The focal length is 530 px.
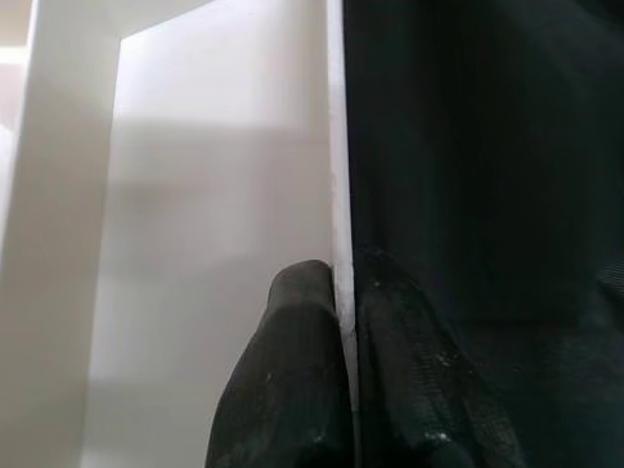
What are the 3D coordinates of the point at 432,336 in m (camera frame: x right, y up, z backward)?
(0.016, -0.013, -0.068)

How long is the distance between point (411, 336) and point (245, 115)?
0.112 metres

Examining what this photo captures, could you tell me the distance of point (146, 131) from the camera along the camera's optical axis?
16.2cm

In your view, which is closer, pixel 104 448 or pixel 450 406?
pixel 450 406

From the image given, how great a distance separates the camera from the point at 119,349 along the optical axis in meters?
0.140

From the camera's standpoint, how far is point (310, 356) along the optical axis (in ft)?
0.210

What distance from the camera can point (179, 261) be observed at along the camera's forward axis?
0.147 metres

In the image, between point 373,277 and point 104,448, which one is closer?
point 373,277

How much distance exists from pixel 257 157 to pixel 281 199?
0.052 feet

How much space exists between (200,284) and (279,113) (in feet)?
0.188

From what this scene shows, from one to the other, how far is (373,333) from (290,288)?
15mm

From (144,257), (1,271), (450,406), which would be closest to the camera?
(450,406)

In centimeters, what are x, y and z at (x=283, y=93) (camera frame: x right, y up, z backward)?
(-0.9, 4.4, -16.3)

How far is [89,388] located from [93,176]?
6.0 cm

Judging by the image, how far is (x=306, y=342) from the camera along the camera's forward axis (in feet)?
0.217

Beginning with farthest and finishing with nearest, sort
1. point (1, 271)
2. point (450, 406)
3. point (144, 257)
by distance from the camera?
point (144, 257)
point (1, 271)
point (450, 406)

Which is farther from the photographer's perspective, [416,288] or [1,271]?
[1,271]

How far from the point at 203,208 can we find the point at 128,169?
0.028 m

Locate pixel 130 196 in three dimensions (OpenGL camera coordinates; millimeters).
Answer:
(-54, 11, -155)

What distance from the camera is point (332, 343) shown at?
0.067m

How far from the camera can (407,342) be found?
0.068 meters

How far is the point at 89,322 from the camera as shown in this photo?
14.1 cm

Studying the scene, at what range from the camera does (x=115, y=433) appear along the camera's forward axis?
13.3 centimetres
